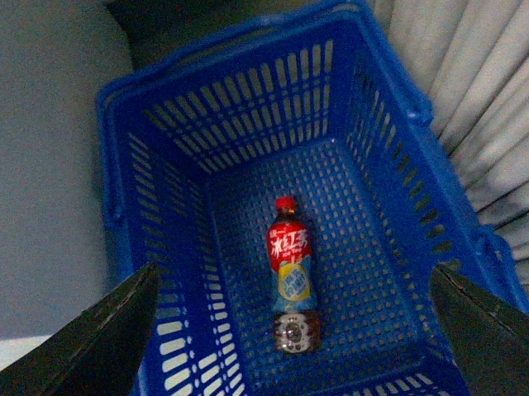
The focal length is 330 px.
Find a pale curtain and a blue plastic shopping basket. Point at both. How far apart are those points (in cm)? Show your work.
Pale curtain: at (479, 91), depth ≈ 35.2 cm
Blue plastic shopping basket: at (388, 108), depth ≈ 33.5 cm
Gap in the image plane ≈ 10.8 cm
Depth gap = 35.2 - 33.5 = 1.7 cm
Distance = √(gap in the image plane² + depth gap²) = √(10.8² + 1.7²) = 10.9 cm
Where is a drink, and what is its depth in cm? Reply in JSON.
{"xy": [289, 276], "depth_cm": 46.1}
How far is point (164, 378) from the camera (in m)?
0.319
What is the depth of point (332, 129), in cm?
55.1
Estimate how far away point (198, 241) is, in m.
0.490
